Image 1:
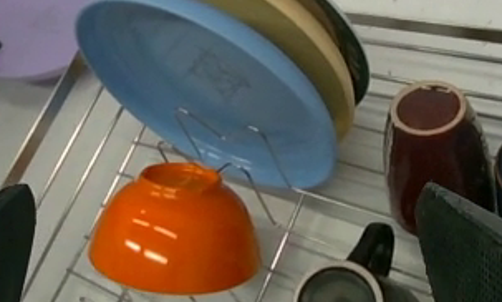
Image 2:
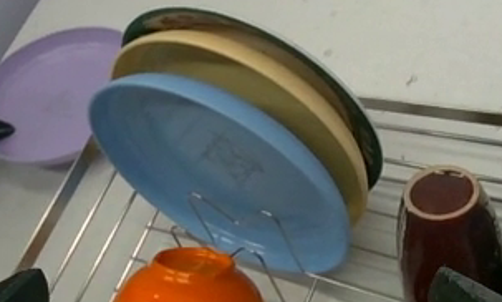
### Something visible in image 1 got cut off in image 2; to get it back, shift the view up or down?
down

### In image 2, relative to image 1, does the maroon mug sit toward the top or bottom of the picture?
bottom

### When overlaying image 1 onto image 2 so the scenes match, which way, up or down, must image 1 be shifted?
down

